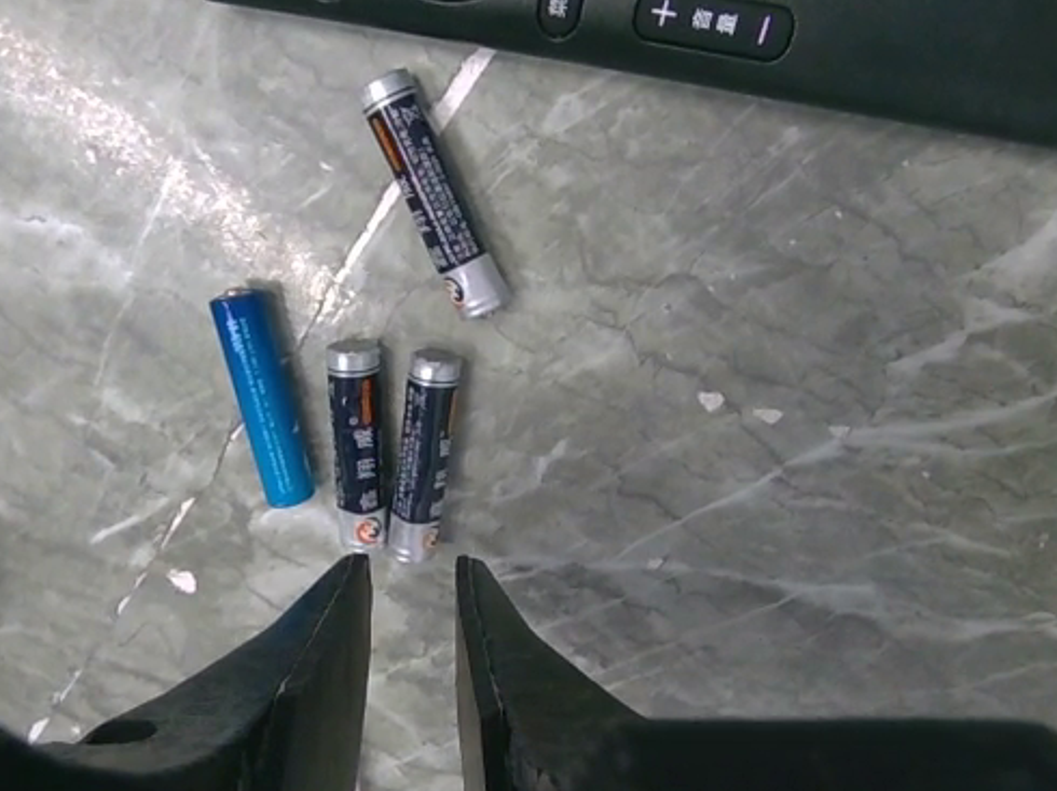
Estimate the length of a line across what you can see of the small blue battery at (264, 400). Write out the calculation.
Real span ≈ 4.3 cm
Endpoints: (237, 290), (291, 506)
Span in pixels = √((291 - 237)² + (506 - 290)²) = 223 px
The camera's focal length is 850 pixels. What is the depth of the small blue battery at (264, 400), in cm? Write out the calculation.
Depth = focal length × real span / span in pixels = 850 × 4.3 / 223 = 16.4 cm
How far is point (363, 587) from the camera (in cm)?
15.6
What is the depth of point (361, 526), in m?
0.174
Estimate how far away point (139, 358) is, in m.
0.174
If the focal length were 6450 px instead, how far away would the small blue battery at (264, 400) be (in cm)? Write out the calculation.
Depth = focal length × real span / span in pixels = 6450 × 4.3 / 223 = 124.4 cm
